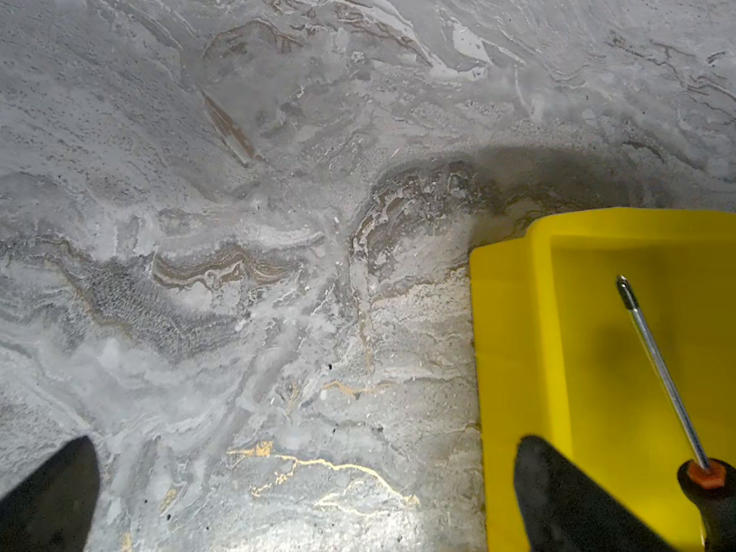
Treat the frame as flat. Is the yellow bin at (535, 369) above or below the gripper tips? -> Above.
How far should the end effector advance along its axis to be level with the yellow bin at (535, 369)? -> 102 millimetres.
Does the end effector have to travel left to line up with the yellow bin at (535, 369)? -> Nope.
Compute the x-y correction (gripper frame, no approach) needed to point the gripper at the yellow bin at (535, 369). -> 116 millimetres right, then 73 millimetres down.
